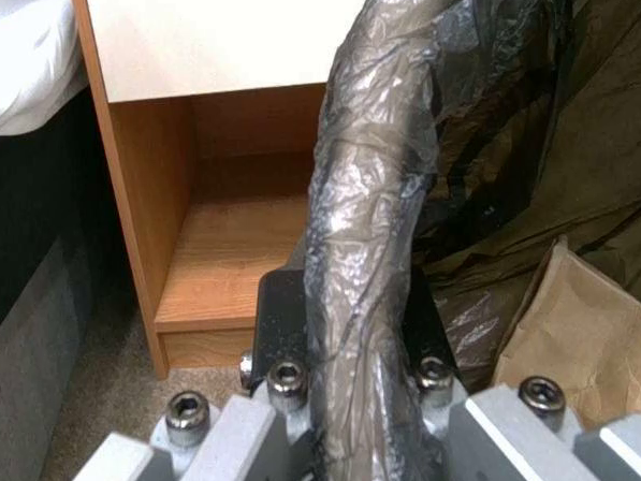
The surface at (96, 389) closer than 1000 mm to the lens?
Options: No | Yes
Yes

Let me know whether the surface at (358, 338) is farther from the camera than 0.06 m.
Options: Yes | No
Yes

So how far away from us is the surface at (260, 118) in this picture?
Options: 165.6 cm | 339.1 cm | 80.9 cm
80.9 cm

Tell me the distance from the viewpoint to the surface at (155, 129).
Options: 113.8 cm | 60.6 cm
60.6 cm

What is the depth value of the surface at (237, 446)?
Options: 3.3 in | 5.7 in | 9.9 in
3.3 in

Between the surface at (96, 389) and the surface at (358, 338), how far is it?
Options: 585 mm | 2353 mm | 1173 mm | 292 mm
585 mm

